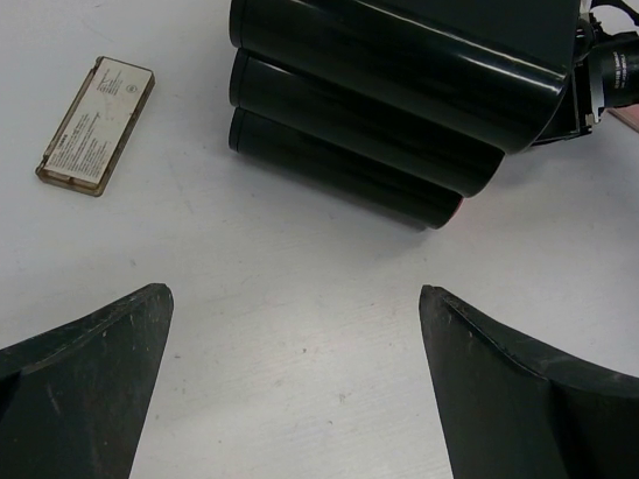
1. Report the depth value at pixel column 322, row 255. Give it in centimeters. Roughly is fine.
It's 38 cm away.
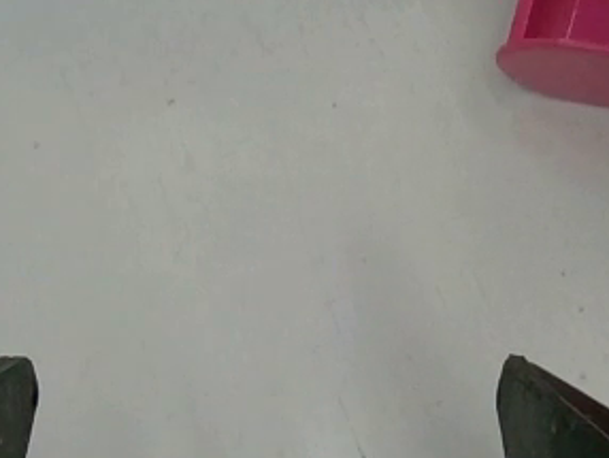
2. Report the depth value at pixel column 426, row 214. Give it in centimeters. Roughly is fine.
It's 31 cm away.
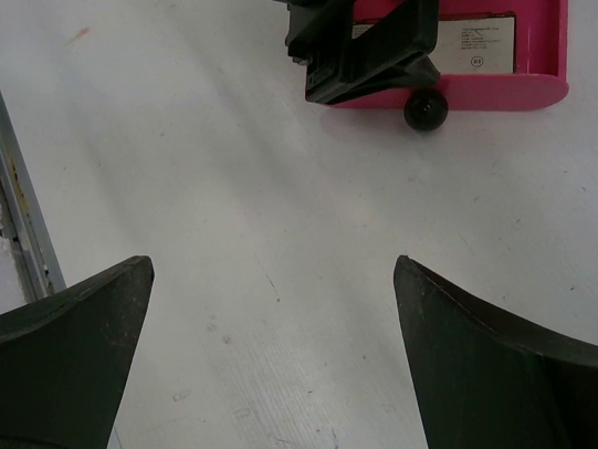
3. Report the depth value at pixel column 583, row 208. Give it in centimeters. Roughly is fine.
It's 29 cm away.
